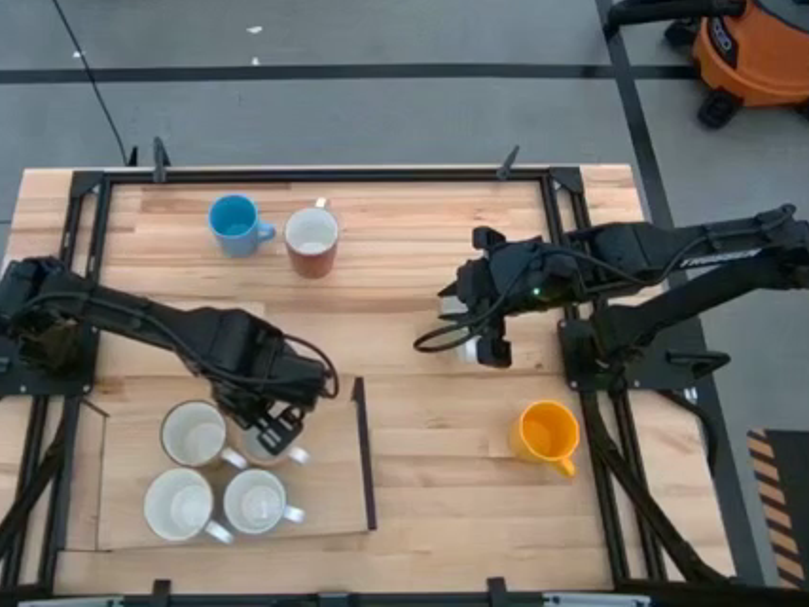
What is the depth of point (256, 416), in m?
0.79
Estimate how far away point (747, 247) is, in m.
0.66
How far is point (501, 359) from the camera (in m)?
0.75
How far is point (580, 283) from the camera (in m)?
0.65
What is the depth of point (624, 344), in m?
0.89
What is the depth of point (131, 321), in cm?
62.8
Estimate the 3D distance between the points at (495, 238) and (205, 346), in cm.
40.6
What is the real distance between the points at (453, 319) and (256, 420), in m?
0.29
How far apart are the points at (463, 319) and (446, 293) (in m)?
0.06
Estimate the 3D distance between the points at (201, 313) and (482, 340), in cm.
34.7
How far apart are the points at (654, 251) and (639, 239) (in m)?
0.02
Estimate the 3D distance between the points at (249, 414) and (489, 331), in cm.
32.8
